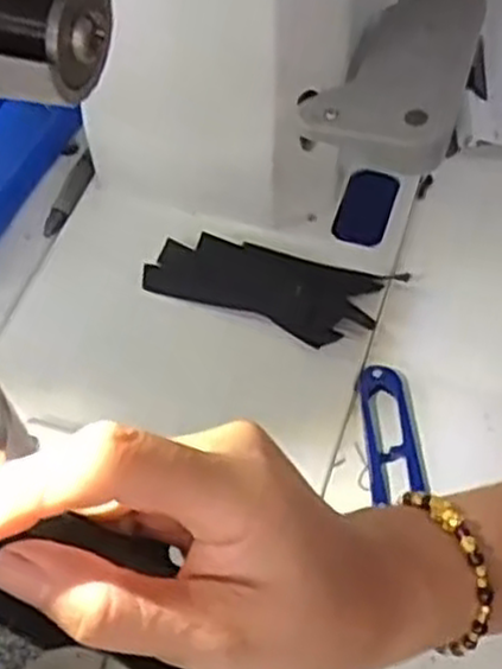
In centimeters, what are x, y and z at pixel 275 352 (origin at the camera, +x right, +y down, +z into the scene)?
(1.2, 0.9, 43.6)

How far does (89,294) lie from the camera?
46.0cm

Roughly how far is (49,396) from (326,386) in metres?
0.134

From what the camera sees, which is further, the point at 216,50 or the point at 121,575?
the point at 216,50

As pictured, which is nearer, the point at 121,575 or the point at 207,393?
the point at 121,575

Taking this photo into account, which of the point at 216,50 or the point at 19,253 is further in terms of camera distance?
the point at 19,253

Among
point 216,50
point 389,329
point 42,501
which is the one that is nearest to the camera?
point 42,501

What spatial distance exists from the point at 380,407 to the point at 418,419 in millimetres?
19

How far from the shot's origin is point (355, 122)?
1.283 ft

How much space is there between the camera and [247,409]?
1.391 feet

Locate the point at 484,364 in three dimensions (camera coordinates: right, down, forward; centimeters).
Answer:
(11.3, 1.5, 42.3)

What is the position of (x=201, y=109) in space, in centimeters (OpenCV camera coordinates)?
(-2.5, -11.0, 43.0)

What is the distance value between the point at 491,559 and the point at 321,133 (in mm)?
202

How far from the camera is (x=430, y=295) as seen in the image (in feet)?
1.476

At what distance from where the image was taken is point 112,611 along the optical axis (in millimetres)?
210

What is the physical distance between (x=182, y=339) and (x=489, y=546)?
0.662 ft

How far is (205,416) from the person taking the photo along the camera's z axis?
0.425 metres

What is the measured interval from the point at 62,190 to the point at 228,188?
9.8 cm

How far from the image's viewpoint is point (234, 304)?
445 millimetres

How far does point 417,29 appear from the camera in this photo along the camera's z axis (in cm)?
41.3

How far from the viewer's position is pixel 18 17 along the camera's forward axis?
111 mm

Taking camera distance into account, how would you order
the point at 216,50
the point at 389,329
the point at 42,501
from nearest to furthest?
the point at 42,501 → the point at 216,50 → the point at 389,329

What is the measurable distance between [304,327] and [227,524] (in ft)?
0.748
